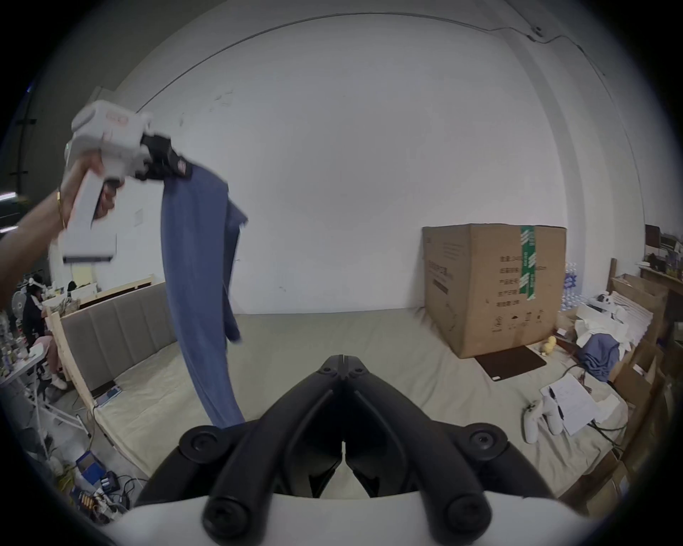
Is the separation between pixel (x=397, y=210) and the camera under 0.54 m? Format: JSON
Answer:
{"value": false}
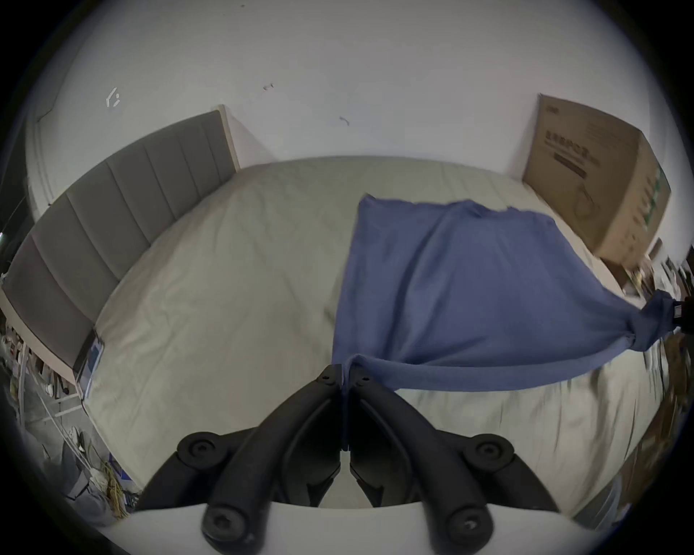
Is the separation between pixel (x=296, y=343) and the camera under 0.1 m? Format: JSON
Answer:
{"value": false}
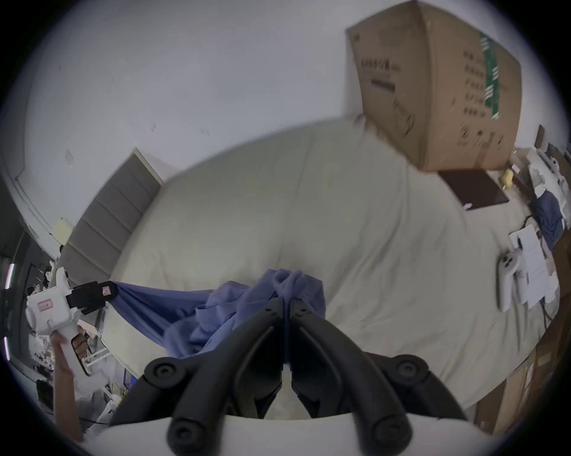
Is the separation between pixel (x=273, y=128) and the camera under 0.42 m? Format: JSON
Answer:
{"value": false}
